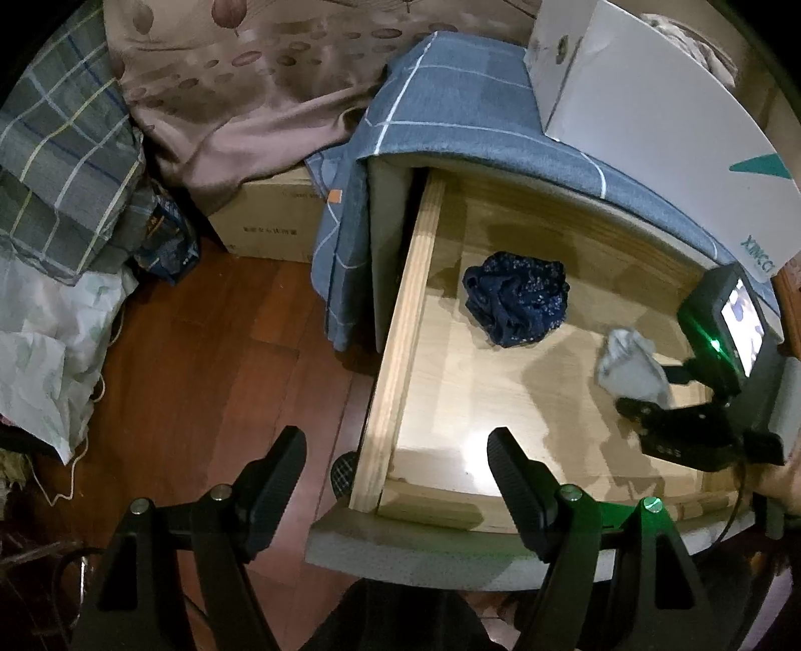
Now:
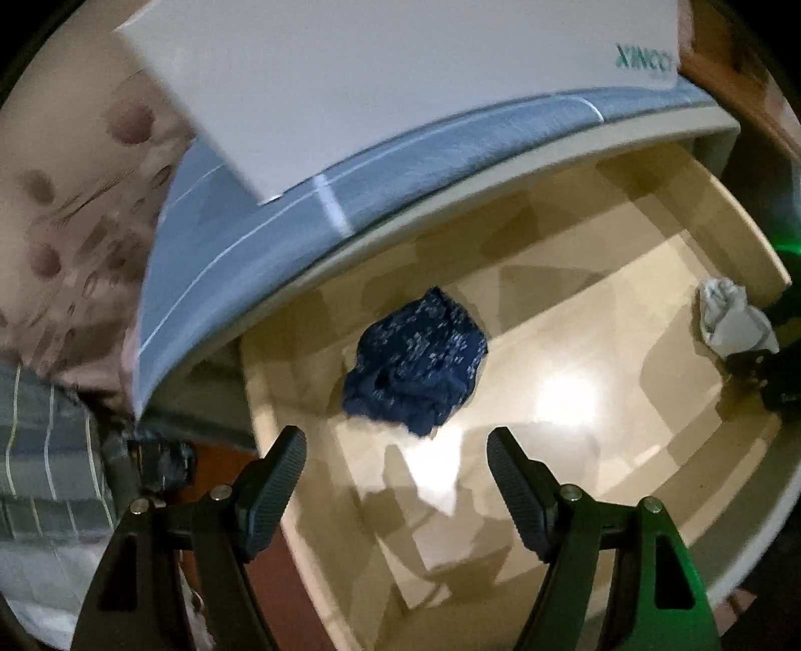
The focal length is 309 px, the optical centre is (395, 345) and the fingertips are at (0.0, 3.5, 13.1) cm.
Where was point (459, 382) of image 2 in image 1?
[541, 326]
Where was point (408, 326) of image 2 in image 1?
[534, 269]
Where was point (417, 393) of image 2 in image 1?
[517, 312]
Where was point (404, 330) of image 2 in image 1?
[531, 269]
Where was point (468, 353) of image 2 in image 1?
[557, 314]
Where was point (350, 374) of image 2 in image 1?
[478, 267]
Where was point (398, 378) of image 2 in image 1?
[510, 293]
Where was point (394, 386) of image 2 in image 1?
[504, 296]
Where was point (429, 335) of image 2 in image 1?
[545, 284]
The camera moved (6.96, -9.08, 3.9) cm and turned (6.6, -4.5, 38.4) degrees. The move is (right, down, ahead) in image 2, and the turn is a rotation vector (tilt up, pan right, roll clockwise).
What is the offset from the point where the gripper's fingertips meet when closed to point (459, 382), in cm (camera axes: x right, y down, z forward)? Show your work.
In image 1: (541, 326)
Lens distortion: too large to triangulate
Depth ≈ 18.8 cm
Right of the camera ≈ 4.0 cm
Down from the camera ≈ 2.4 cm
From the fingertips = (right, down, depth) - fingertips = (4.0, 2.4, 18.8) - (0.0, 3.5, 13.1) = (4.0, -1.1, 5.7) cm
Between the fingers? no
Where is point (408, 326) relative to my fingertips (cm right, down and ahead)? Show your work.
In image 1: (534, 269)
Lens distortion: too large to triangulate
Depth ≈ 19.5 cm
Right of the camera = (x - centre x) * depth / focal length = (408 - 395) * 19.5 / 309 = 0.8 cm
Down from the camera = (y - centre y) * depth / focal length = (326 - 345) * 19.5 / 309 = -1.2 cm
From the fingertips = (right, down, depth) - fingertips = (0.8, -1.2, 19.5) - (0.0, 3.5, 13.1) = (0.8, -4.7, 6.4) cm
Between the fingers? no
